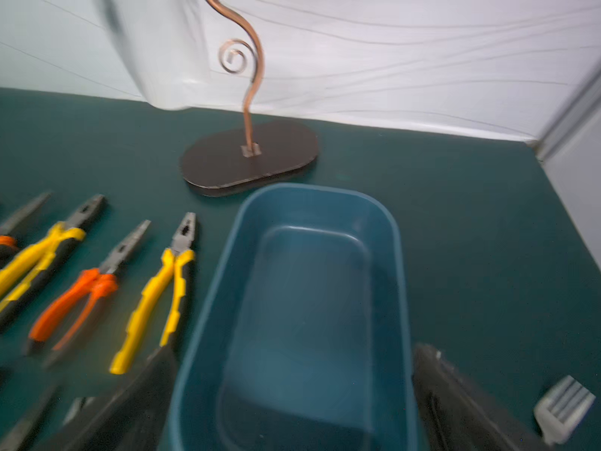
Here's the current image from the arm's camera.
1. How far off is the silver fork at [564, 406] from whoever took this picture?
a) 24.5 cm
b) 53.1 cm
a)
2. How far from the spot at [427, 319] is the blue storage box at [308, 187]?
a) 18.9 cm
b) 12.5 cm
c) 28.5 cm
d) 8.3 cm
a)
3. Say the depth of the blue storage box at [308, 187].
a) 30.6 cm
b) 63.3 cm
a)
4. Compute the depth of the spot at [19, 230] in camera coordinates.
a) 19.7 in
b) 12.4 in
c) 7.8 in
b)
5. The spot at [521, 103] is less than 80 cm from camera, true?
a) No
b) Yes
b)
